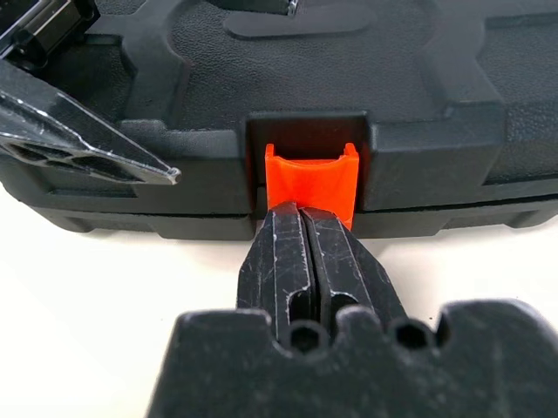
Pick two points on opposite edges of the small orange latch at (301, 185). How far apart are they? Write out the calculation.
Physical size ≈ 2.6 cm
Edges: (267, 185), (356, 185)
Size in the image = 356 − 267 = 89 px
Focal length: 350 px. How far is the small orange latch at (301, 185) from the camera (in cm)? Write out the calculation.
Depth = focal length × physical size ÷ size in the image = 350 × 2.6 ÷ 89 = 10.2 cm
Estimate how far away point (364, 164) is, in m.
0.103
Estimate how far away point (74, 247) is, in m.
0.146
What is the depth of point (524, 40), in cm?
11.6
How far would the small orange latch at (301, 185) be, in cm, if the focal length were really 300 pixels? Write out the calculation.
Depth = focal length × physical size ÷ size in the image = 300 × 2.6 ÷ 89 = 8.8 cm
